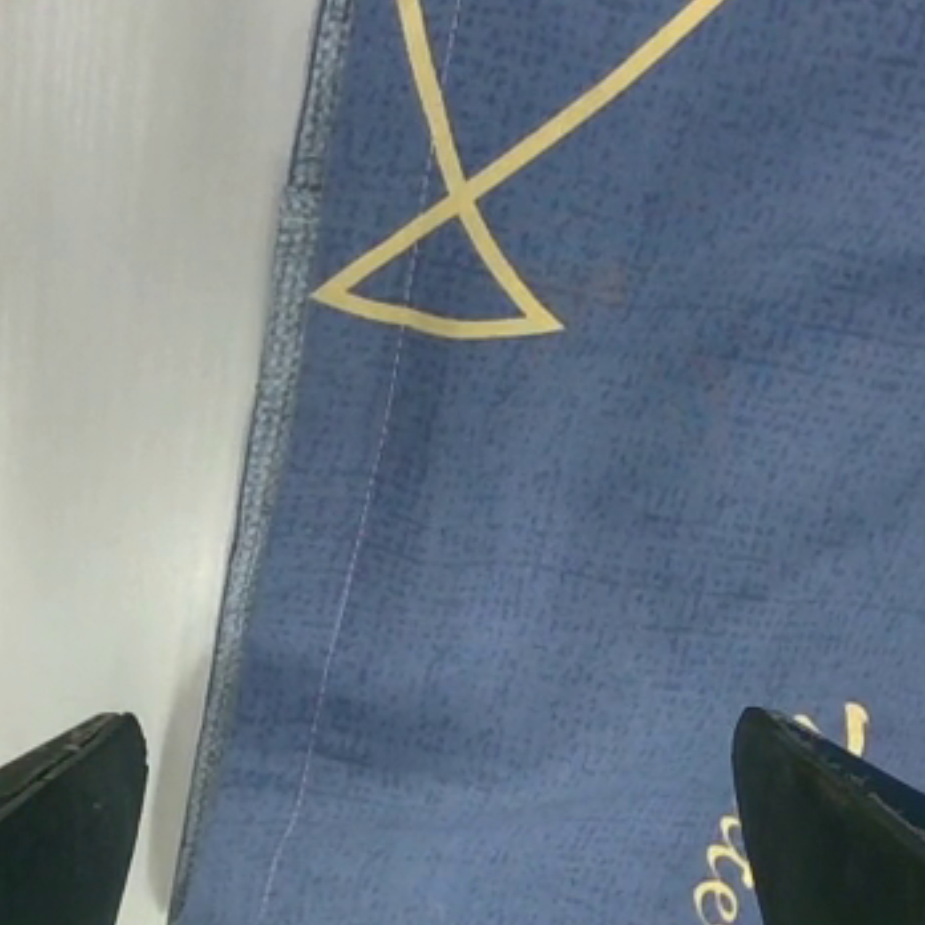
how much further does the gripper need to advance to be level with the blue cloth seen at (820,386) 0.098 meters
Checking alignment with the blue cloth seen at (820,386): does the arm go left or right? right
